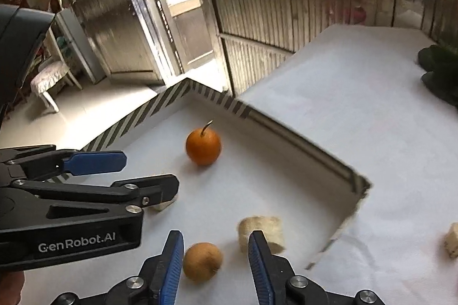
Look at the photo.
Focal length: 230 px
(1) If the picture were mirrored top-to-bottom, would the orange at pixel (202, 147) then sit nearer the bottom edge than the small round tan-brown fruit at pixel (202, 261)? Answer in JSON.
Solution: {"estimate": "yes"}
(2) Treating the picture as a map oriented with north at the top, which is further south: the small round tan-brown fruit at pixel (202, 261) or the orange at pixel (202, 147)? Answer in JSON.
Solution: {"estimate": "the small round tan-brown fruit"}
